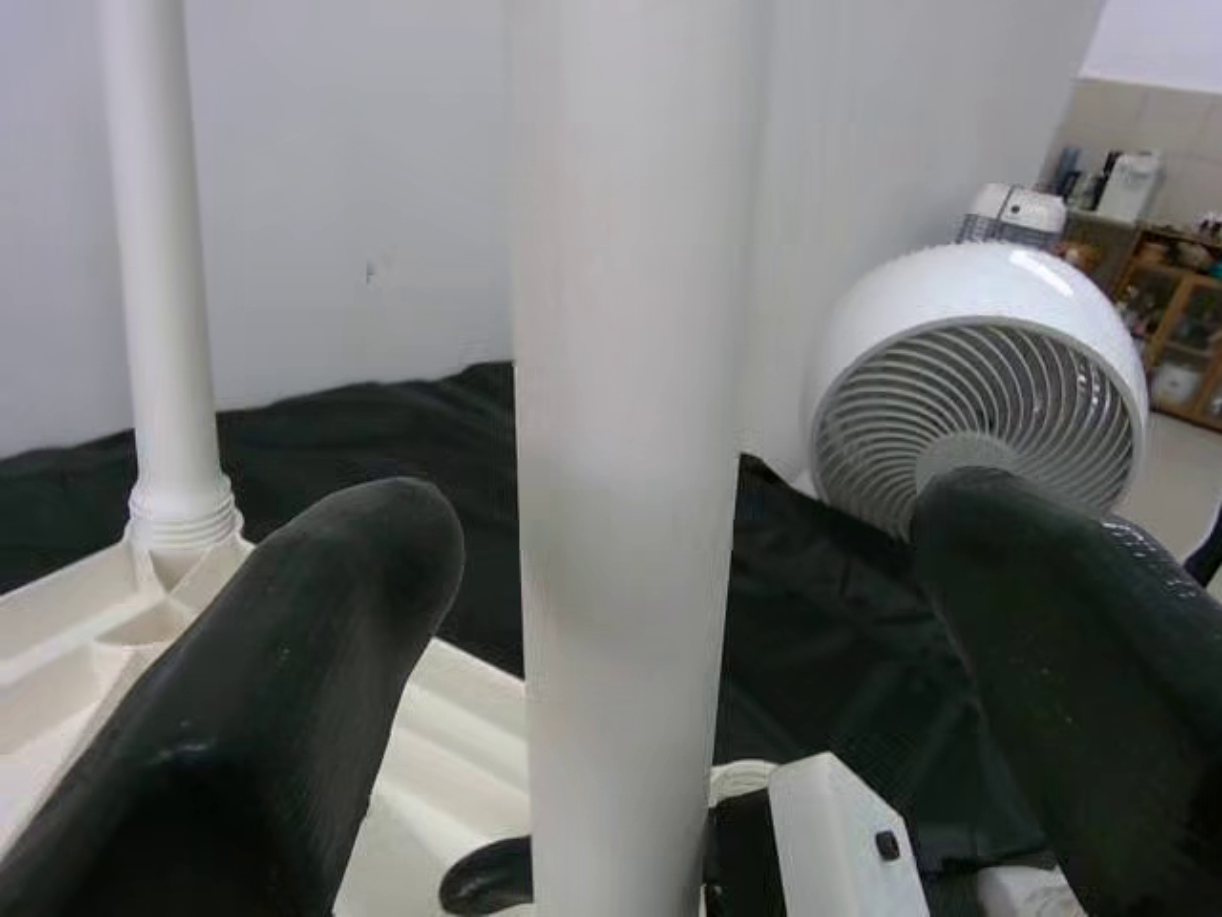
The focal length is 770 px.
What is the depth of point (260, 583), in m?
0.067
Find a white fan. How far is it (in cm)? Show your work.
Pixel: (969, 354)
Edges: (811, 406), (1138, 363)
Apparent size = sqrt((1138 - 811)^2 + (406 - 363)^2) = 330 px
Physical size ≈ 23.5 cm
Distance from the camera = focal length * physical size / apparent size = 770 * 23.5 / 330 = 54.8 cm
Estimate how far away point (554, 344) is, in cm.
9.1
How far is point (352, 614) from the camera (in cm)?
7.0
